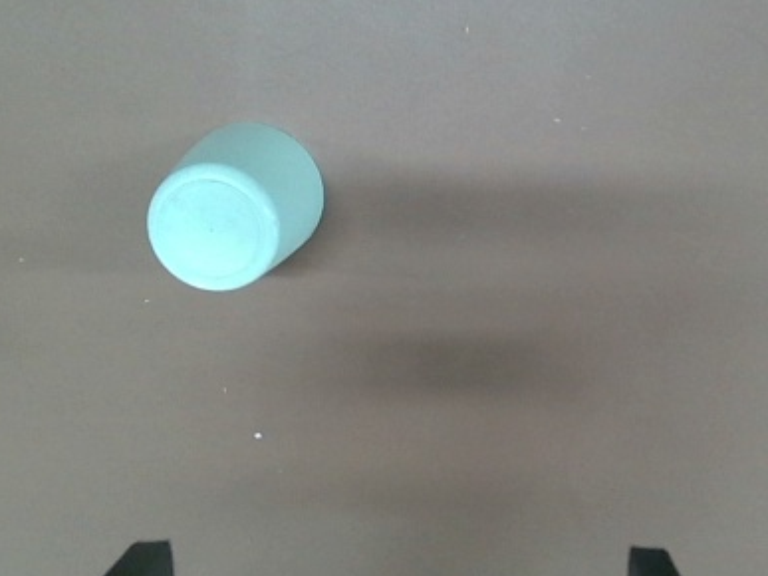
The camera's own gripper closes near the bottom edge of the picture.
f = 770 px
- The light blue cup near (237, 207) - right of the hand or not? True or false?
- false
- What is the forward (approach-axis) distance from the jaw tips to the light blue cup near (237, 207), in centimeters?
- 17.1 cm
